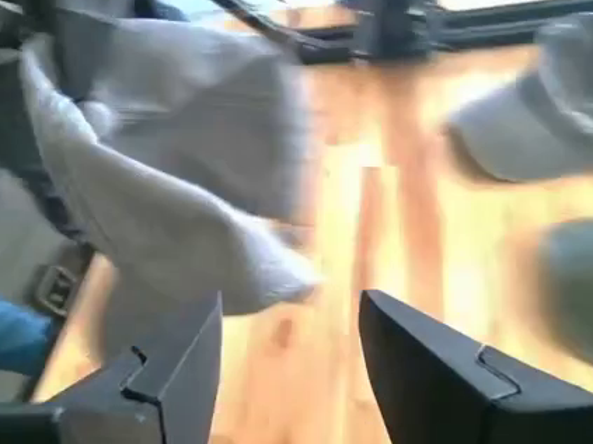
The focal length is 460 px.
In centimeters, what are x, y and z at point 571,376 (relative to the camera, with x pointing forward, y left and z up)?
(39.0, -22.5, -12.7)

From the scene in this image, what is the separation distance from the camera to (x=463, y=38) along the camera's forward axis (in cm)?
68.7

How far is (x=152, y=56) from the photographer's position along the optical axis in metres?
0.21

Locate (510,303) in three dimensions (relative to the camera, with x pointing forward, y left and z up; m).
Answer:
(0.437, -0.197, -0.076)

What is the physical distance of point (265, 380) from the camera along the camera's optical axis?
1.399ft

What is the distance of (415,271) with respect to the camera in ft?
1.55

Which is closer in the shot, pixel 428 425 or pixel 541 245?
pixel 428 425

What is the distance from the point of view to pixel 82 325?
49.5cm

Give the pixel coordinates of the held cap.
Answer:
(184, 158)

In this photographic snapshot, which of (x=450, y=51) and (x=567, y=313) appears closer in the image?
(x=567, y=313)

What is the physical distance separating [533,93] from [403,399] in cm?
52.6

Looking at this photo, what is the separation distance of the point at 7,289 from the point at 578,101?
6.439ft

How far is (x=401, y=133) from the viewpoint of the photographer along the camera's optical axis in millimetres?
599

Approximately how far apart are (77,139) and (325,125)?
49.3 cm

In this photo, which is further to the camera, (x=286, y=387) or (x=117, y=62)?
(x=286, y=387)

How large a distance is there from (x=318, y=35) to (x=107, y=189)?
66.0 cm

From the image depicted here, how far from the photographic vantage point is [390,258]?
0.49 meters

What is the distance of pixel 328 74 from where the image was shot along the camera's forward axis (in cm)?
70.5
